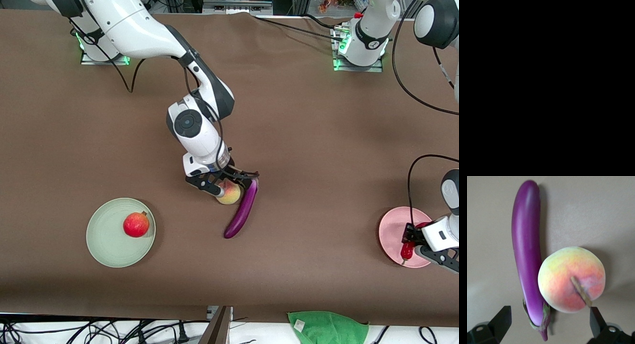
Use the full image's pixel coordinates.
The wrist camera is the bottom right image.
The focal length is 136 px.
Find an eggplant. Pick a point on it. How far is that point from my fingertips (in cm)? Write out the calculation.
Where the fingertips would meet: at (552, 309), depth ≈ 16.4 cm
Eggplant: at (527, 246), depth ≈ 18.8 cm
Forward = object depth - fingertip depth = 18.8 - 16.4 = 2.4 cm
Right of the fingertips ≈ -3.6 cm
Down from the fingertips ≈ -8.0 cm
Straight-line distance = sqrt(forward^2 + right^2 + down^2) = sqrt(2.4^2 + (-3.6)^2 + (-8.0)^2) = 9.1 cm
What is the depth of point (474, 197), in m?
0.254
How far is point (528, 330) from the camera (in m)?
0.256
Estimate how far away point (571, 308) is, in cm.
15.7
